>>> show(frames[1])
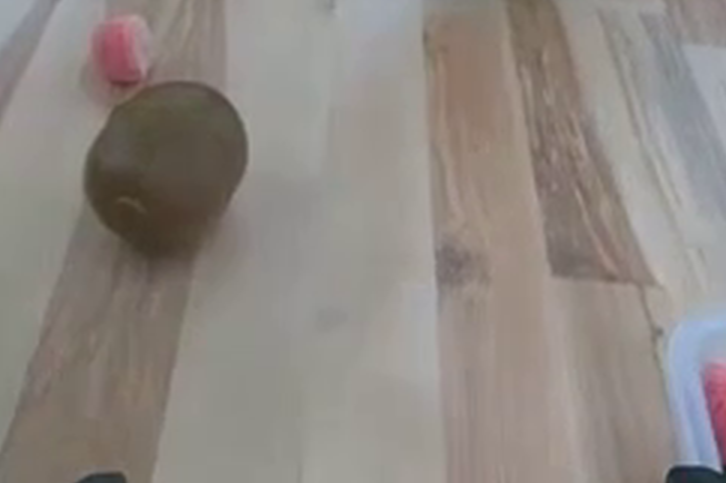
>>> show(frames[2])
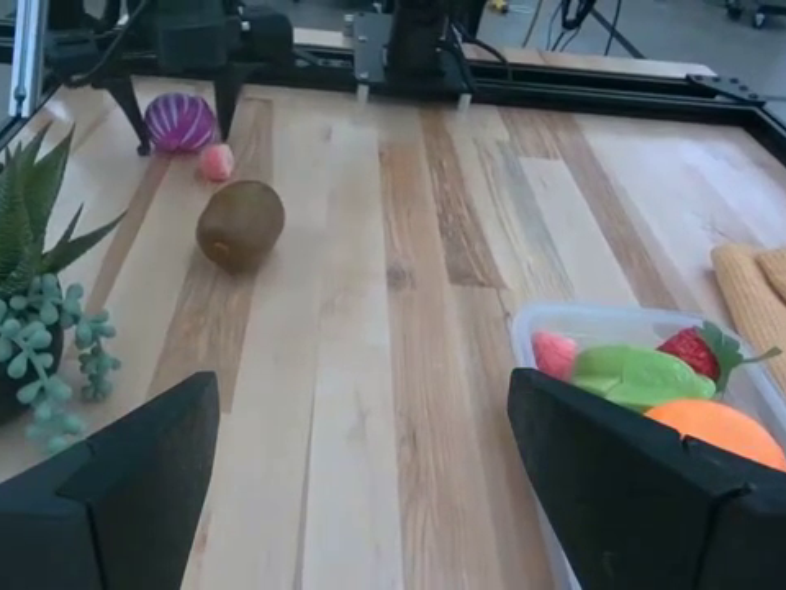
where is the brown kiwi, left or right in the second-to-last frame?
Left.
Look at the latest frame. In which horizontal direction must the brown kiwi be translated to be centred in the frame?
Right.
